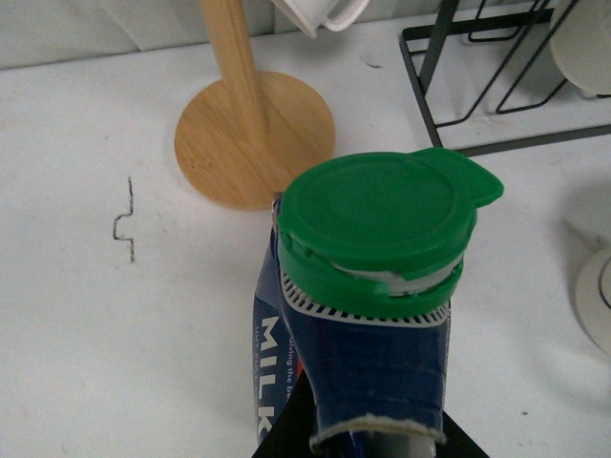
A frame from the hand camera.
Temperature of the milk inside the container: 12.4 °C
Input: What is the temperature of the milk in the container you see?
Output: The milk is at 12.4 °C.
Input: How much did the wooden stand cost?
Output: I can't tell that from the photo.
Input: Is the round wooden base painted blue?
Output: No, it's bare wood.
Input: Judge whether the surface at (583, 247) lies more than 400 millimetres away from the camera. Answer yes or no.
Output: no
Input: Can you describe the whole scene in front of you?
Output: A dark blue milk container with a green lid is close to the camera, above a white surface with a black line drawn on it. Behind it are a wooden stand with a round base, part of a white cup and a black wire rack. Another white, rounded object is partly visible at the right edge.
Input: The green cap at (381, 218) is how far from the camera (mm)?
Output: approx. 66 millimetres
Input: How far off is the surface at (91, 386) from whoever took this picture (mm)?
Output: approx. 245 millimetres
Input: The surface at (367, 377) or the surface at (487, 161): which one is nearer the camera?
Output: the surface at (367, 377)
